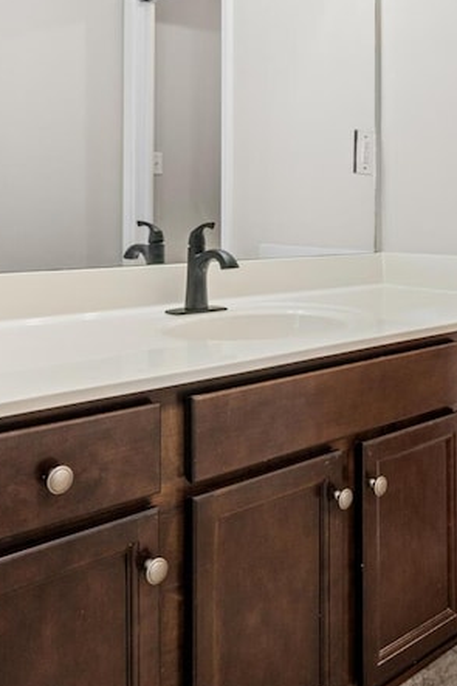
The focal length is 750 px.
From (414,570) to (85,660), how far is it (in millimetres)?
794

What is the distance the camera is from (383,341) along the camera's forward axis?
1505 mm

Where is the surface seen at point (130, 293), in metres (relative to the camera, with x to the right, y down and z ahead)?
(-0.23, -0.12, 1.79)

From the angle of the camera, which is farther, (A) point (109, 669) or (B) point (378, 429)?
(B) point (378, 429)

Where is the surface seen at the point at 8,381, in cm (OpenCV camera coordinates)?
(-31, 5, 108)

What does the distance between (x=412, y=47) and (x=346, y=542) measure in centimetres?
148

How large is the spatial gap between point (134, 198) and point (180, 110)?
0.91ft

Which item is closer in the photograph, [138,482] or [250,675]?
[138,482]

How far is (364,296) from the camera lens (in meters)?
2.21

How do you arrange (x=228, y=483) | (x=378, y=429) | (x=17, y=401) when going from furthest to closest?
(x=378, y=429) > (x=228, y=483) > (x=17, y=401)

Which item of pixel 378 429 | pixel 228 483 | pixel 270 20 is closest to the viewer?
pixel 228 483

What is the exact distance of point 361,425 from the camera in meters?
1.50

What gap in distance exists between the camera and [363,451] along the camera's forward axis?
1.51 meters

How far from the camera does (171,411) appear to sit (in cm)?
119

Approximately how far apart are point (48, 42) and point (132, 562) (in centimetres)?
109

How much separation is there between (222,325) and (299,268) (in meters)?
0.49

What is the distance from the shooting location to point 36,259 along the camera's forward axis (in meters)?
1.64

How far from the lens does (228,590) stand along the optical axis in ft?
4.30

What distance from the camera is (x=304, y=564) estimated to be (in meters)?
1.43

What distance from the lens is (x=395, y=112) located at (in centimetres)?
227

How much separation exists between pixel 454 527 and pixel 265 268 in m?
0.78

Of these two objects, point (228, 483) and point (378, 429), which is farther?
point (378, 429)

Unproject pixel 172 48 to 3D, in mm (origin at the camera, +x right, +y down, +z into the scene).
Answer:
(-141, -741, 1800)
